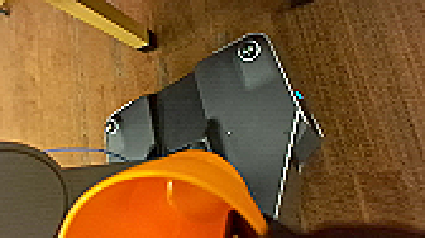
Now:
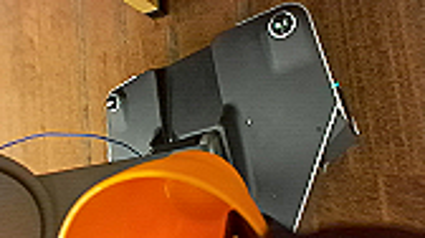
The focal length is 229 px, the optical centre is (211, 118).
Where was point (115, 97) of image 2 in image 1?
[113, 122]
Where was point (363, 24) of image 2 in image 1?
[322, 45]
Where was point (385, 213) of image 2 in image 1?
[364, 210]
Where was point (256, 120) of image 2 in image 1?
[235, 130]
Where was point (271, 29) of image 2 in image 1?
[241, 54]
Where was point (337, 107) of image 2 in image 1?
[298, 112]
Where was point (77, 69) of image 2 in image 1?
[76, 102]
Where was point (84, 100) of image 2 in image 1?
[84, 130]
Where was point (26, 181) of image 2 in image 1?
[53, 168]
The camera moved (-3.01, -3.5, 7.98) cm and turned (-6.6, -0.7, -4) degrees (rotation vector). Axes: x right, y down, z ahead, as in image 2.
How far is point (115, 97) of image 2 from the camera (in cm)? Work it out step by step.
In image 1: (113, 122)
Lens distortion: small
Corrected for the turn = (113, 122) rotated by (6.6, 0.7, 4) degrees = (117, 89)
Disparity in y = 89 − 97 = -8 px, too small to triangulate
Depth by eye ≈ 70.4 cm
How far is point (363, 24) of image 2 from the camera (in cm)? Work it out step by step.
In image 1: (322, 45)
Lens distortion: small
Corrected for the turn = (322, 45) rotated by (6.6, 0.7, 4) degrees = (336, 23)
Disparity in x = 336 − 363 = -27 px
Pixels from centre = 336 − 211 = 125 px
Depth = (focal length × move right − pixels from centre × move ahead) / disparity = (229 × (-3.01) − 125 × 7.98) / (-27) = (-689.29 − 997.5) / (-27) = -1686.79 / (-27) = 62.5 cm
